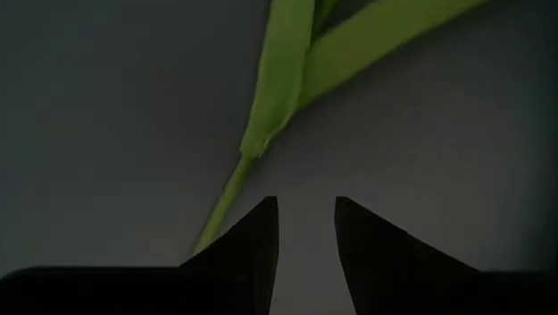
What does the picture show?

A dim view past two dark gripper fingers of a green, plant-like item with a thin end and wider, flat parts, against a plain grey surface.

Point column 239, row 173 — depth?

124 mm

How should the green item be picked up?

Close the jaws gently around its thin lower end so it isn't crushed or torn.

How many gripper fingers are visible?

Two

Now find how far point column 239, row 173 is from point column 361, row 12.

76 mm

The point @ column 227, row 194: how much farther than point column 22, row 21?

36 mm

